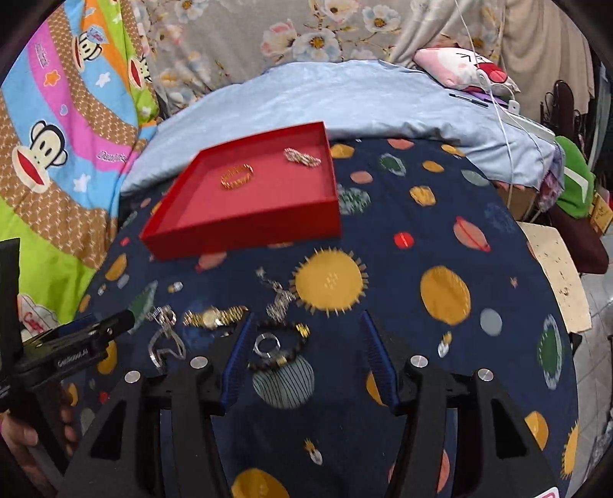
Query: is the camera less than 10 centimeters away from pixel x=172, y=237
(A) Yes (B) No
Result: (B)
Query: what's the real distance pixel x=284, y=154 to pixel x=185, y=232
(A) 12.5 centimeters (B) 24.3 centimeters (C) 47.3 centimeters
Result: (B)
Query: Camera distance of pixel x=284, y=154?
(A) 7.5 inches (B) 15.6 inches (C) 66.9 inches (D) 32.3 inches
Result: (B)
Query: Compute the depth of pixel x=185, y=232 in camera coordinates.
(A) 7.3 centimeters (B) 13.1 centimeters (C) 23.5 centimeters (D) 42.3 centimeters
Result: (C)
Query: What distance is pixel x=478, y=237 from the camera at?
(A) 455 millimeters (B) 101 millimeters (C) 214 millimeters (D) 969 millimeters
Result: (C)
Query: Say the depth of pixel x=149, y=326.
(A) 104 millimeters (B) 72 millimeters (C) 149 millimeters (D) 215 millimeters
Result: (D)
